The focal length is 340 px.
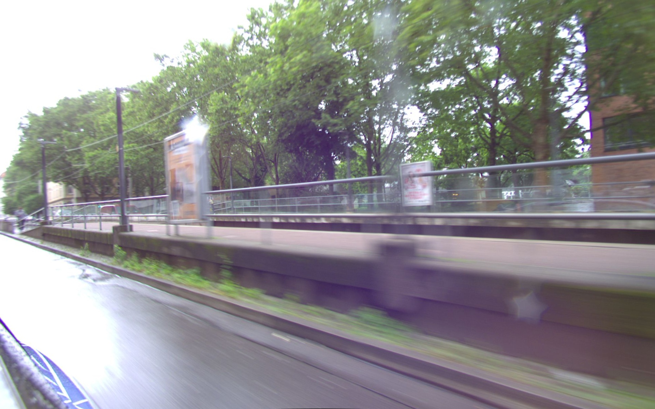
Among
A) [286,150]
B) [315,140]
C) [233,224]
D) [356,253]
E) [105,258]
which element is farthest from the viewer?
[286,150]

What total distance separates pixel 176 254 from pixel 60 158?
6226 centimetres

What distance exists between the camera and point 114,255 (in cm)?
848

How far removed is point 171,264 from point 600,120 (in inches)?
1079

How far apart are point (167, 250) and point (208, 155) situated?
2214mm

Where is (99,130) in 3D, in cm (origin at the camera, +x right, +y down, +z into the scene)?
(-3413, -1096, 5220)

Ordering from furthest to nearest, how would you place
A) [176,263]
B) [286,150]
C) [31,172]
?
1. [31,172]
2. [286,150]
3. [176,263]

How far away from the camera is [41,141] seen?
180ft

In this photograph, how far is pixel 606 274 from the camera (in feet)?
10.0

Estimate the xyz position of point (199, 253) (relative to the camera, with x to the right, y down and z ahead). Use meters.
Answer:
(-2.28, 0.91, 6.28)

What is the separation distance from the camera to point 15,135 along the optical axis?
60.8 meters

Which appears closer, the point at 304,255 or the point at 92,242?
the point at 304,255

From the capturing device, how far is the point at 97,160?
43.0m

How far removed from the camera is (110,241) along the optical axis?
32.1 feet

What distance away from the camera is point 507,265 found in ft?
12.0

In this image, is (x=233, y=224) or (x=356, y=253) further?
(x=233, y=224)

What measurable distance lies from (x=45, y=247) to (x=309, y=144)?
1545 cm

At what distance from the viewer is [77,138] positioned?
60134 mm

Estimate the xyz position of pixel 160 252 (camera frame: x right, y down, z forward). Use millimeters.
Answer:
(-3524, 1043, 7408)

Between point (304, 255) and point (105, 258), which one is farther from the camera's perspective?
point (105, 258)

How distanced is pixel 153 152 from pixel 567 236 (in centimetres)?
4361

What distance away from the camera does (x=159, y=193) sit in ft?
196

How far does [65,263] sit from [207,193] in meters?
8.13
